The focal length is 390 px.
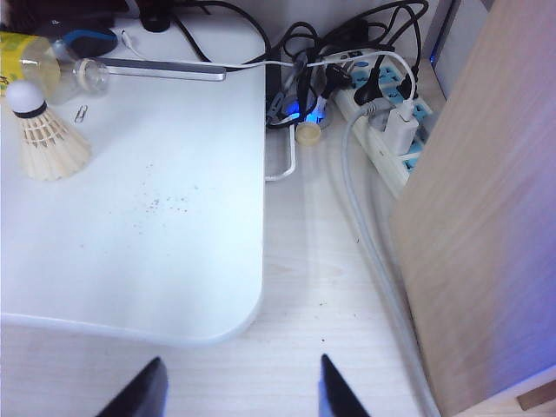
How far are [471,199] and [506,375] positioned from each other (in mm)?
111

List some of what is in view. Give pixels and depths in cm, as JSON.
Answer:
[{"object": "standing shuttlecock", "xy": [43, 134], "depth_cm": 32.8}]

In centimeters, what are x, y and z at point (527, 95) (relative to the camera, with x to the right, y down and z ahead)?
(13.4, -6.1, 21.7)

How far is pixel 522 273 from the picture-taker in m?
0.22

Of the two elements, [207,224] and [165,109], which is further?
[165,109]

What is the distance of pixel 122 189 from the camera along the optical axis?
1.197 feet

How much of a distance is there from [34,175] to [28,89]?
8.6 centimetres

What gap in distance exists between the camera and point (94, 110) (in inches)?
16.87

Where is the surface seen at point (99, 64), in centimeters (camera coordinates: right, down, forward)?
(-19.5, -15.1, 42.2)

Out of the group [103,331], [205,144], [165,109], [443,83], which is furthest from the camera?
[443,83]

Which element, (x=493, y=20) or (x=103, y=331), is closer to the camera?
(x=493, y=20)

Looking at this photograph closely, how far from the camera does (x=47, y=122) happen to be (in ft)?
1.08

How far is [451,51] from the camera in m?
0.57

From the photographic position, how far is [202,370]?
32.7 centimetres

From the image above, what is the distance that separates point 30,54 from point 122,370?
12.61 inches

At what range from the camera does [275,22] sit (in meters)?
0.58

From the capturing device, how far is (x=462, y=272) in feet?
0.92

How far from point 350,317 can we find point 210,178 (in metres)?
0.18
